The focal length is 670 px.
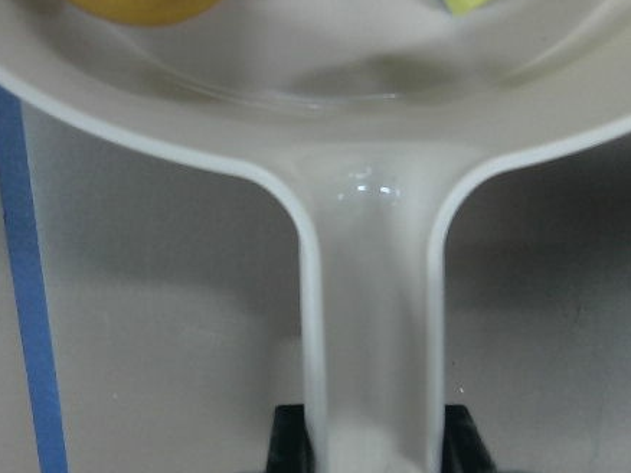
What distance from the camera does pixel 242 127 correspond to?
18.3cm

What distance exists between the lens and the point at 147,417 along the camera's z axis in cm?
22.5

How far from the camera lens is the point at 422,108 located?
18.8 cm

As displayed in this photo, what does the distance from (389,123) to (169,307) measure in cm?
9.1

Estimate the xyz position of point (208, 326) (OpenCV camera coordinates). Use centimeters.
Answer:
(-3.5, 2.9, 21.6)

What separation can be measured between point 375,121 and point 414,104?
0.046ft

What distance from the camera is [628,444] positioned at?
22.5 centimetres

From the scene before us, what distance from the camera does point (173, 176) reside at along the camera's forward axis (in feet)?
0.67

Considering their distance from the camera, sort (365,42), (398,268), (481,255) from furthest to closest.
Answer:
(481,255) > (365,42) > (398,268)

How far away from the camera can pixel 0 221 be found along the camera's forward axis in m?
0.21

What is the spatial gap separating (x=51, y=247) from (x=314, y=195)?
0.324 ft

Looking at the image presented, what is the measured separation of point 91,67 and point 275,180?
0.244ft

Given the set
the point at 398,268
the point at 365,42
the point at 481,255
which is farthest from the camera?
the point at 481,255

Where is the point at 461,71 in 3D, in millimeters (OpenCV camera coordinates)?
(41, -46, 189)

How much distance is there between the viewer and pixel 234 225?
0.21m

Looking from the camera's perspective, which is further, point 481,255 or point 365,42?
point 481,255

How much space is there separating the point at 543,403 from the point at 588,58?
0.11 metres

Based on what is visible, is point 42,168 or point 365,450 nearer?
point 365,450

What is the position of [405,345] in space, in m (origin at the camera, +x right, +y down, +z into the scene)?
(0.021, 0.026, 0.157)

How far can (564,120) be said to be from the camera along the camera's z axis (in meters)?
0.15

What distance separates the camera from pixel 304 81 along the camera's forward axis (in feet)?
0.63
